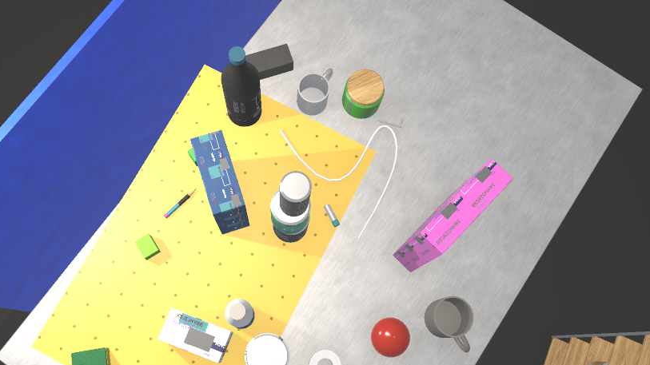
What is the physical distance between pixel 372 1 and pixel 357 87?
0.277 meters

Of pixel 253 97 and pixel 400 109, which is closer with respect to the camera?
pixel 253 97

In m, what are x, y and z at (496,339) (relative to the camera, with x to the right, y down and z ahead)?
(0.596, 0.543, 2.370)

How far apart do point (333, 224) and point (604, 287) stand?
55.90 inches

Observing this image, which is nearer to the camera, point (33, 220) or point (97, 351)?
point (97, 351)

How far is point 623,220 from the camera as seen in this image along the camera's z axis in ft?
8.216

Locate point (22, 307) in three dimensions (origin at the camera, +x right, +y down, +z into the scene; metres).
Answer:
(-0.894, 0.369, 2.002)

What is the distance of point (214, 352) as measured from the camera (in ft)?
4.308

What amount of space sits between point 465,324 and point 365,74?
1.835ft

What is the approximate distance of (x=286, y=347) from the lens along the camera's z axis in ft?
4.273

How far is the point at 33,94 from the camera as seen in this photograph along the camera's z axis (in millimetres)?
1372

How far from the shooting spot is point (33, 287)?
1984mm

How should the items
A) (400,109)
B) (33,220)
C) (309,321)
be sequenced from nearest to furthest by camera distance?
(309,321)
(400,109)
(33,220)

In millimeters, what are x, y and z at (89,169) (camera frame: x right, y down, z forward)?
(-633, -34, 1821)

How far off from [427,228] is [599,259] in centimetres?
153.3

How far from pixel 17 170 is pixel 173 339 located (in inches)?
20.80

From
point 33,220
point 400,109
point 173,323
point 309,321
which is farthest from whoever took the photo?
point 33,220

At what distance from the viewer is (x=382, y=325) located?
53.55 inches

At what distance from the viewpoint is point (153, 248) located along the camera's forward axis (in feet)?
4.581

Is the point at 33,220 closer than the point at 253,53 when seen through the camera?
No

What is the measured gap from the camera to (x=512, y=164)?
1524 mm

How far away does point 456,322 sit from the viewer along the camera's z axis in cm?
142.9

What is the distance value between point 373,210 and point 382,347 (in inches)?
11.53
